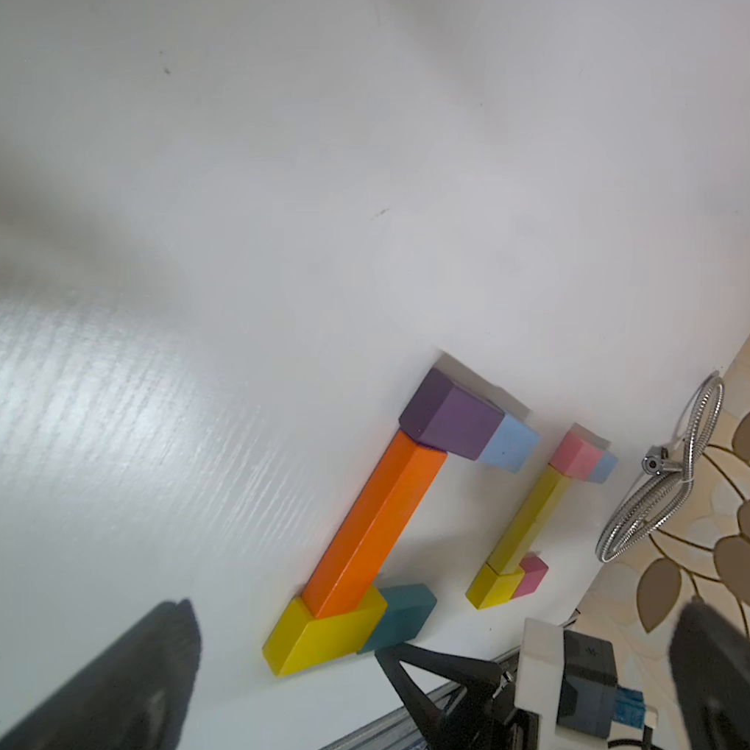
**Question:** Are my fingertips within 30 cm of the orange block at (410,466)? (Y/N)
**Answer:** Y

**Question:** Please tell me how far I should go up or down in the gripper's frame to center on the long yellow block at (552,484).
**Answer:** 17.2 cm down

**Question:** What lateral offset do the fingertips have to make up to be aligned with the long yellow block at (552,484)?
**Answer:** 9.0 cm right

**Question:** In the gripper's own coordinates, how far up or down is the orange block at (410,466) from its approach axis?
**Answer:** 5.8 cm down

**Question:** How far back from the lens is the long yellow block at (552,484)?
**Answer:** approx. 38.2 cm

